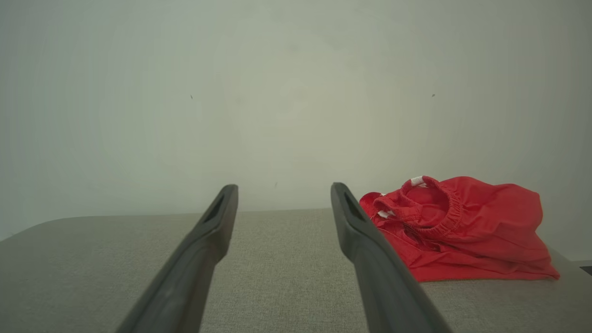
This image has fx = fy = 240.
**Question:** What's the distance to pixel x=224, y=72 from the camera position (mm)? A rough figure will do. Answer in JSON.
**Answer:** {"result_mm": 526}

**Question:** Please determine how far apart pixel x=264, y=17 and pixel x=312, y=92 are. Give it in mm. A rough figure will do. Answer in JSON.
**Answer:** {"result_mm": 183}

**Question:** How long would a straight line from pixel x=224, y=72 to pixel x=45, y=129 be (mm)? A rough figure will do. Answer in JSON.
**Answer:** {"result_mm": 549}

**Question:** Is pixel x=312, y=92 located more distant from the camera compared to pixel x=45, y=129? Answer in JSON.
**Answer:** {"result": false}

**Question:** Can you measure pixel x=381, y=117 to pixel x=355, y=24 (mm)? A rough figure will do. Answer in JSON.
**Answer:** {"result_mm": 200}

